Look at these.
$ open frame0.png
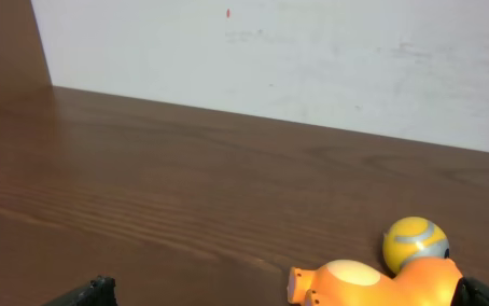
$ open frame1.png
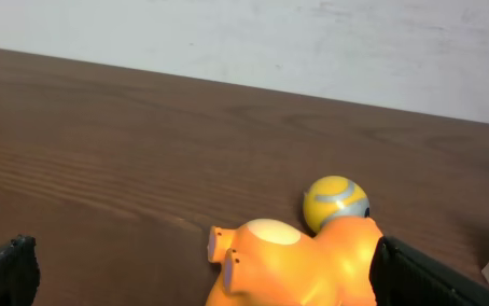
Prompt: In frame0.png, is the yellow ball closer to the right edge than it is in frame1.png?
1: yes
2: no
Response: 1: yes

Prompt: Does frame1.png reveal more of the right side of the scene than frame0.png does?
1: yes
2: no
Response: 1: yes

